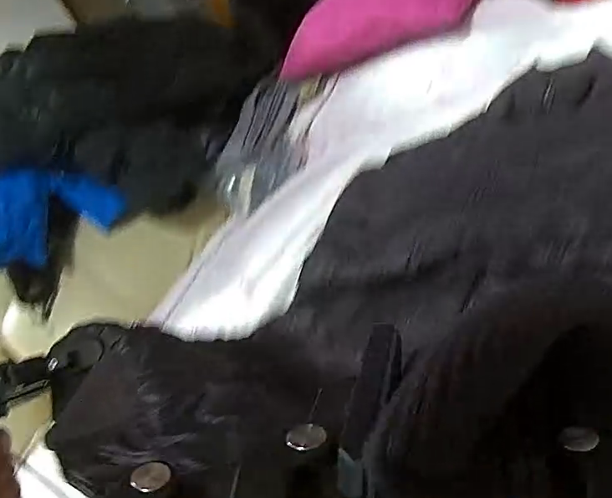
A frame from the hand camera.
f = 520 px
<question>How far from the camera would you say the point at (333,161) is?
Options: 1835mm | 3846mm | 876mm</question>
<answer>876mm</answer>
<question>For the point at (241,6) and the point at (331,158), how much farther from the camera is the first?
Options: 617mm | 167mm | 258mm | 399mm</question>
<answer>258mm</answer>
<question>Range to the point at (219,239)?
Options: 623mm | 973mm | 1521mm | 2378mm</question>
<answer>973mm</answer>
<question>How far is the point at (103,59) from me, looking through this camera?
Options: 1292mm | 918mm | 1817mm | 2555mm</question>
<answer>918mm</answer>
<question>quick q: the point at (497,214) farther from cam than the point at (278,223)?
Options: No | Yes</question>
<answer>No</answer>
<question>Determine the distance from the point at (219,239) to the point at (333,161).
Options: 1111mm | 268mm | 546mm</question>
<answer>268mm</answer>
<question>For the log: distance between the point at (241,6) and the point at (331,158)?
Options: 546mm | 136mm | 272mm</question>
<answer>546mm</answer>
